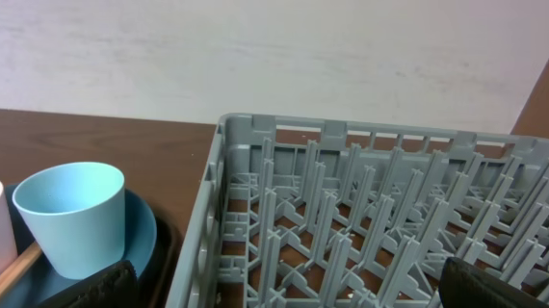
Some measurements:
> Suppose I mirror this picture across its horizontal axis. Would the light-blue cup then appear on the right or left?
Left.
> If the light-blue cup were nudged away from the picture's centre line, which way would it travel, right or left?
Left.
